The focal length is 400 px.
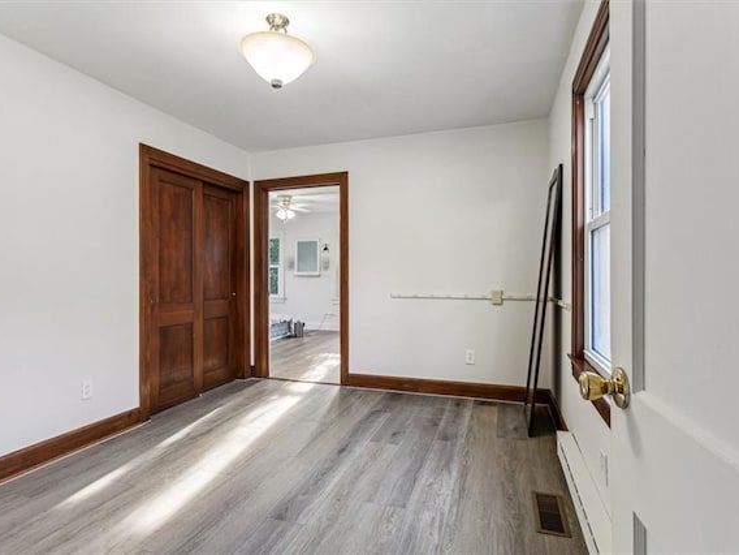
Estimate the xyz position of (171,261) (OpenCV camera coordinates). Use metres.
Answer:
(-1.70, -0.14, 3.41)

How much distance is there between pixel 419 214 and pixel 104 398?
2.91 metres

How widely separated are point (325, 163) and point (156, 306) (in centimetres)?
208

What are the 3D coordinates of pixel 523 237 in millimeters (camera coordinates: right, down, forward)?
(1344, -347, 3564)

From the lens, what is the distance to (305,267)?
8.28 m

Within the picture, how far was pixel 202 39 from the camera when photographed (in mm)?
2223

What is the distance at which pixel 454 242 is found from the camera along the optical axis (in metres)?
3.72

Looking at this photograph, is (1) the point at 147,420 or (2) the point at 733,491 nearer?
(2) the point at 733,491

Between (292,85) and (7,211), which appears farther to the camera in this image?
(292,85)

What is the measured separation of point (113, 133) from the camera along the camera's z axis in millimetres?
2823

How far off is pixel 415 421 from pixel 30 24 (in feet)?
11.0

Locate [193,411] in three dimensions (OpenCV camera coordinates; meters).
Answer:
(-1.44, 1.09, 3.27)

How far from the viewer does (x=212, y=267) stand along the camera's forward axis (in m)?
3.93

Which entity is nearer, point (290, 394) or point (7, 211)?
point (7, 211)

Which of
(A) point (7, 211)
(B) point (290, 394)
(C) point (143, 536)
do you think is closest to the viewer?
(C) point (143, 536)

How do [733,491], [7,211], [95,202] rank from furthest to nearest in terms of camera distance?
[95,202], [7,211], [733,491]

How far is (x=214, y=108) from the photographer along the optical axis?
3.17 meters

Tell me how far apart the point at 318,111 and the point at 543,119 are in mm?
1924

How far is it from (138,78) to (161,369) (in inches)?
86.8

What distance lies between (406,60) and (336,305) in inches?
235

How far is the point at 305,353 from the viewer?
5.60 m

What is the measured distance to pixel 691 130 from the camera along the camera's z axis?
53cm

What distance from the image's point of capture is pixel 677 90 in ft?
1.86
